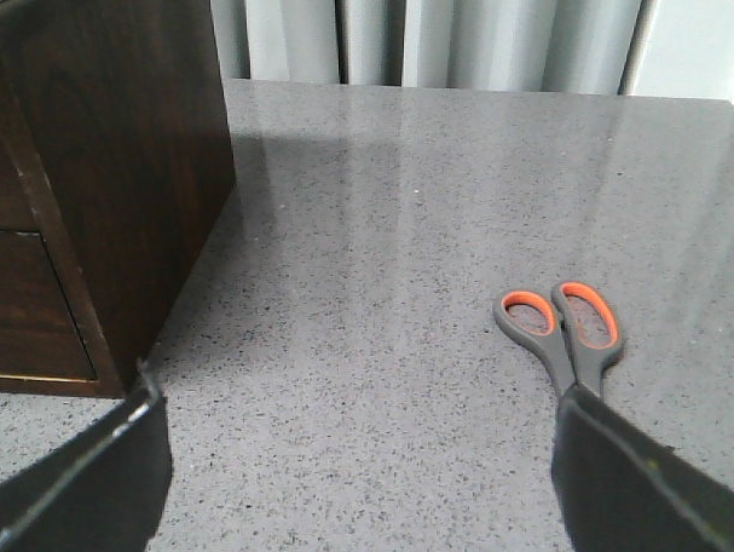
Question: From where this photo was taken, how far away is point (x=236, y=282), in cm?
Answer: Maybe 42.3 centimetres.

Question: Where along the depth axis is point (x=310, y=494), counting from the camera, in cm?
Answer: Roughly 29.5 centimetres from the viewpoint.

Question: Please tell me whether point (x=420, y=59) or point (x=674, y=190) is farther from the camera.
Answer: Point (x=420, y=59) is farther.

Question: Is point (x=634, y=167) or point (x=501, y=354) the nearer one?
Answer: I'd say point (x=501, y=354).

